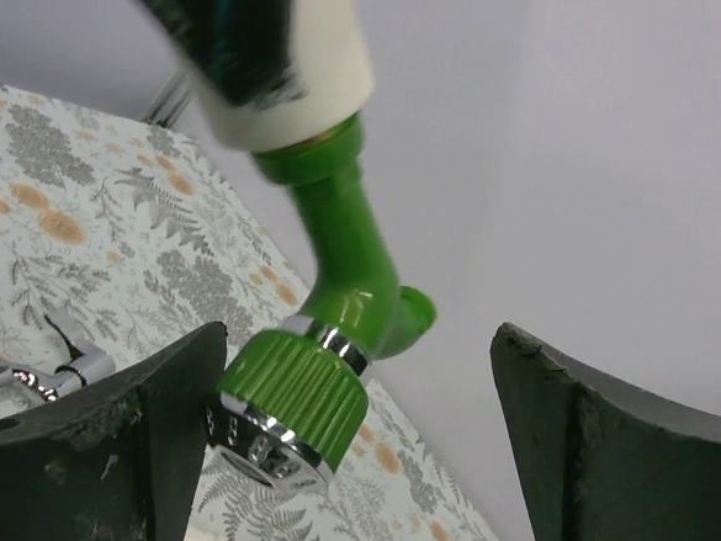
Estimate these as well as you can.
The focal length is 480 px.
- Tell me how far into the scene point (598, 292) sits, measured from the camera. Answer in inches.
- 24.0 inches
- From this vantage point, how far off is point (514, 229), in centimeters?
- 64.3 centimeters
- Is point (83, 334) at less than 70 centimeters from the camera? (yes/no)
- yes
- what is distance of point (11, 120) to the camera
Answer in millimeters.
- 511 millimeters
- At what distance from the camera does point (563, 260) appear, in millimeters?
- 623 millimeters
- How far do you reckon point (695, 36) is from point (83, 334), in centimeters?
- 70.7 centimeters
